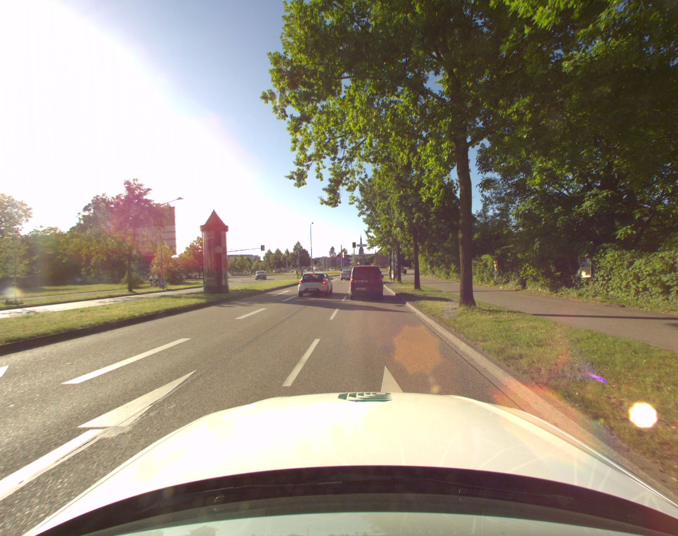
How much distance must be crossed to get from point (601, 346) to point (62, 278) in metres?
92.8

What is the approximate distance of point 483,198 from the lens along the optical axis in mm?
16073

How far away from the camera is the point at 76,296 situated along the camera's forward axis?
30458 millimetres

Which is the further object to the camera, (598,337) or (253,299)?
(253,299)

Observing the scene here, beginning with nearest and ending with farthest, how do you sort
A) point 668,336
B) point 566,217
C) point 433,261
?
point 668,336 < point 566,217 < point 433,261

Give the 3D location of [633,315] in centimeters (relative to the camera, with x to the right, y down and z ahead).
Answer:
(772, 122, 793)

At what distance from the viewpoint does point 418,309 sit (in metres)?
11.2

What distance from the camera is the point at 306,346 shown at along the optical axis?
6.69 metres

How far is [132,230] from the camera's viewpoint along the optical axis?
32.7m

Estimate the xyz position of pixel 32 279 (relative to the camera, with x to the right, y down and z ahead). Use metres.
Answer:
(-62.11, 2.45, 69.85)

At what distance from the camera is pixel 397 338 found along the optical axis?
7205 millimetres

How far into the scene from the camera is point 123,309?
12321 mm

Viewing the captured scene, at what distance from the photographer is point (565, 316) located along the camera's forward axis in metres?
8.47

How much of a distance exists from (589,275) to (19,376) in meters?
17.9

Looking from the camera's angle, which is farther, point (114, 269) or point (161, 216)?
point (114, 269)

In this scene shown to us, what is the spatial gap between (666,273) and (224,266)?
2084cm

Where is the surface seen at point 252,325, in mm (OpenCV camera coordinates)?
(-2461, 1635, 9427)

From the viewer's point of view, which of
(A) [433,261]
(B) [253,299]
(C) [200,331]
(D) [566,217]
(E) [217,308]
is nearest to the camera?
(C) [200,331]

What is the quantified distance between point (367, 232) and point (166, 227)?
66.5ft

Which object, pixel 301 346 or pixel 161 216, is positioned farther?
pixel 161 216

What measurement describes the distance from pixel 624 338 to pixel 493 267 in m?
15.6

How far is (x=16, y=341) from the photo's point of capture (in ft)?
23.8

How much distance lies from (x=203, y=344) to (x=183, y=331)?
6.46 feet
